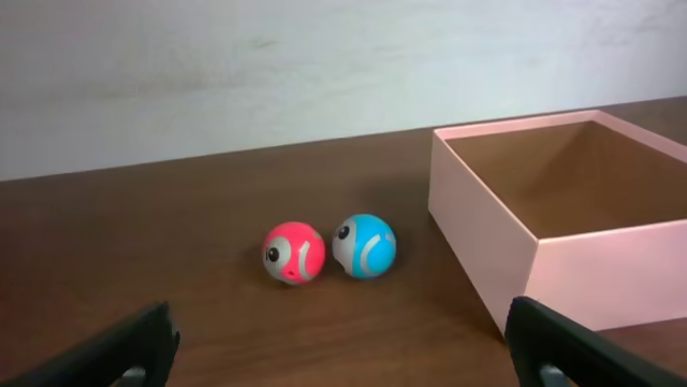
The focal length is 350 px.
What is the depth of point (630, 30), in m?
0.592
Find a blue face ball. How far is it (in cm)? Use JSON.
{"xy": [363, 243], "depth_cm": 30.2}
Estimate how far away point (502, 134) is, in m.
0.375
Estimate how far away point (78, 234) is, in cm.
43.7
